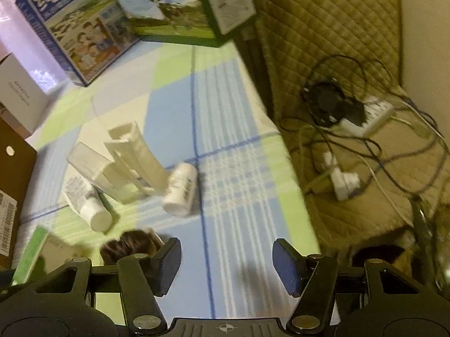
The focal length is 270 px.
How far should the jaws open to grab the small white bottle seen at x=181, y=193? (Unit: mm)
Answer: About 27 millimetres.
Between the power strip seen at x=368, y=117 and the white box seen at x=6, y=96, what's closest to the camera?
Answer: The white box.
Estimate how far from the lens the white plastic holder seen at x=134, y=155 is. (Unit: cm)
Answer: About 23.8 centimetres.
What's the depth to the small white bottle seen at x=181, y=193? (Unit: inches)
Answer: About 9.9 inches.
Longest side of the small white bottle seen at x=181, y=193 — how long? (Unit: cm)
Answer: About 5.3 centimetres.
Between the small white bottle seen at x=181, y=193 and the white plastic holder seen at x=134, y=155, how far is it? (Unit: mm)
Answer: About 56 millimetres.
